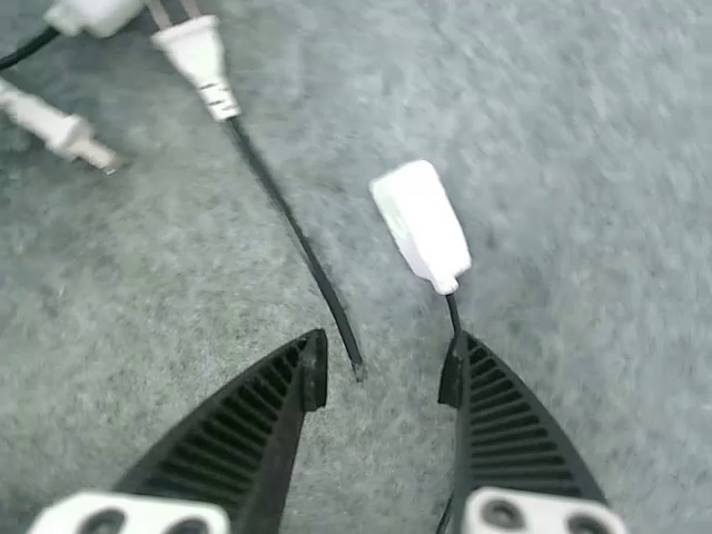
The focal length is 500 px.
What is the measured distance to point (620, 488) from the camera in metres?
0.265

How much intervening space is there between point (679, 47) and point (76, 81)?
11.54 inches

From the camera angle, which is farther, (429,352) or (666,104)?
(666,104)

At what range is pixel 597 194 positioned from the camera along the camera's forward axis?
0.842 feet

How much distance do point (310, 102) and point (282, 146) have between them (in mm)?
23

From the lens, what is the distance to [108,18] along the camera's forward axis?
0.591ft

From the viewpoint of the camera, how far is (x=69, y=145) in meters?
0.184

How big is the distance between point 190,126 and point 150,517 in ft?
0.573

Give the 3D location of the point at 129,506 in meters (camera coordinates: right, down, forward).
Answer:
(-0.032, 0.033, 0.068)

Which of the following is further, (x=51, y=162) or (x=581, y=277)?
(x=581, y=277)

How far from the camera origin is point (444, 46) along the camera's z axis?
23.5 cm

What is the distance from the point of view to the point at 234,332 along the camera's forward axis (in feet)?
0.707

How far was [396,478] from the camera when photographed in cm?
23.5

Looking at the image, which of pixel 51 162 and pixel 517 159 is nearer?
pixel 51 162

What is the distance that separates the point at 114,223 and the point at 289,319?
81 millimetres

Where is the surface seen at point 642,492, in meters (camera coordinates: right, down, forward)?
(0.147, 0.120, 0.268)

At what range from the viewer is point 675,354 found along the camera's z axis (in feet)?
0.888

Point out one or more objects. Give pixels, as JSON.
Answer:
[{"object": "black cable", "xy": [292, 227]}]
